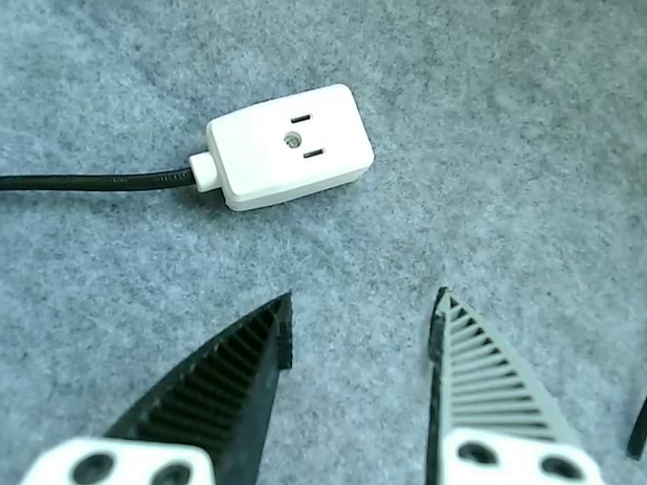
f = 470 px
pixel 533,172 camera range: 19.0 centimeters
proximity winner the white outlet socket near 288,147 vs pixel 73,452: pixel 73,452
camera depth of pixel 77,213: 15.0 centimeters
